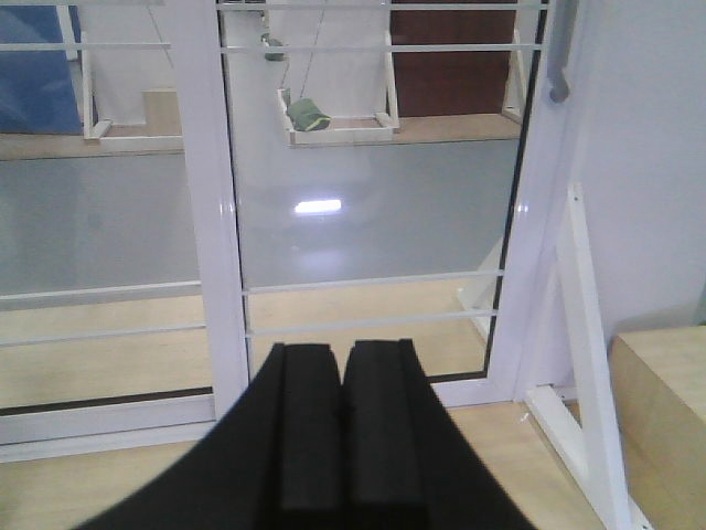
Prompt: the depth at the spot at pixel column 273, row 34?
Response: 89.9 centimeters

Prompt: Give me the depth of the spot at pixel column 438, row 364.
Response: 129.8 centimeters

Prompt: Give me the depth of the spot at pixel column 260, row 458.
Response: 7.9 centimeters

Prompt: Let me check the distance from the spot at pixel column 499, row 292 to the spot at pixel column 280, row 94.
Response: 63.9 centimeters

Prompt: What's the distance to the spot at pixel column 280, row 94 from the camera position?
Response: 94.5 centimeters

Prompt: How far away from the viewer does the spot at pixel column 627, row 452 sit?
Response: 121.5 centimeters

Prompt: Depth of the spot at pixel column 260, row 161 from the viewer?
Response: 99.4 centimeters

